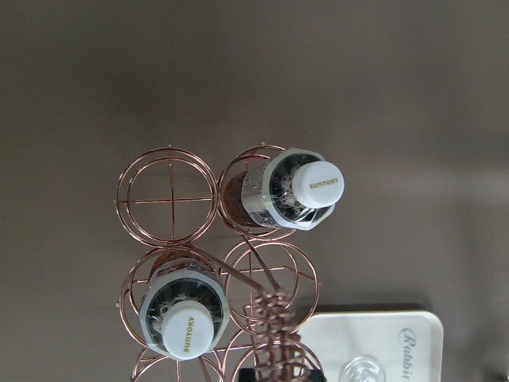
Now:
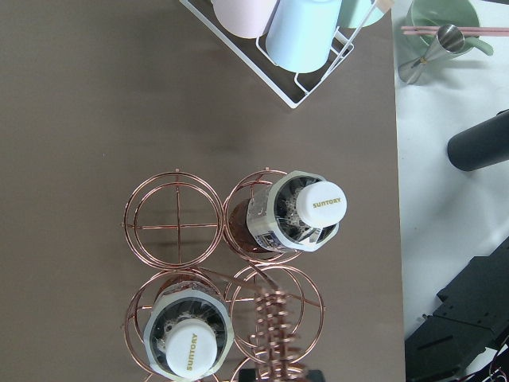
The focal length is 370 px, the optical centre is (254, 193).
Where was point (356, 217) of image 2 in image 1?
[431, 85]
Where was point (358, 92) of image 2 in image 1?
out of view
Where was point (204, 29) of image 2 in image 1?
out of view
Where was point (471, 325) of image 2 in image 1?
out of view
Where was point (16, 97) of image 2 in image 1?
out of view
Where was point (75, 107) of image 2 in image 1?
out of view
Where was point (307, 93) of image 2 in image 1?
out of view
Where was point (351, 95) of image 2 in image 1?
out of view
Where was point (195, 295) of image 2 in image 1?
moved
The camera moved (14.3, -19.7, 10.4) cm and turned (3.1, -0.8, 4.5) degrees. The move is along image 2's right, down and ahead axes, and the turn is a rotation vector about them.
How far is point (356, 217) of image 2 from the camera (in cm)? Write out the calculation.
In image 1: (431, 85)
Lens distortion: small
Without the rotation = (431, 85) rotated by (-3.1, 0.8, -4.5) degrees = (426, 92)
Shift in y = 92 - 217 = -125 px
Pixels from centre = 92 - 193 = -101 px
Depth = (focal length * move down - pixels from centre * move ahead) / shift = (370 * (-19.7) - (-101) * 10.4) / (-125) = (-7289 - (-1050.4)) / (-125) = -6238.6 / (-125) = 49.9 cm
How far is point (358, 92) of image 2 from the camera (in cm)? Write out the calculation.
In image 1: out of view, so can't triangulate
Depth by eye: about 53.2 cm
